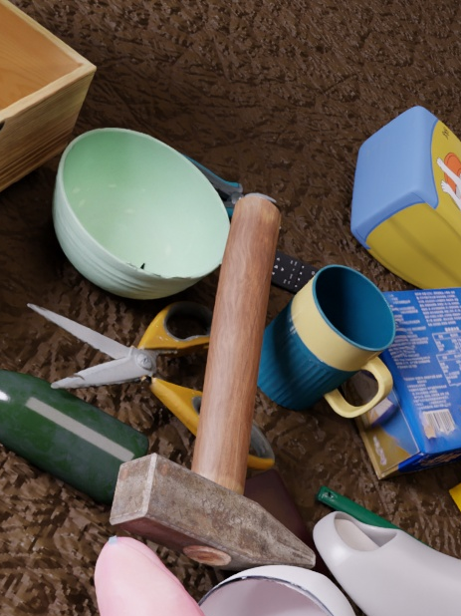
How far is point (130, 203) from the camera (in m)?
0.70
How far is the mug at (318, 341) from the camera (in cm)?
76.6
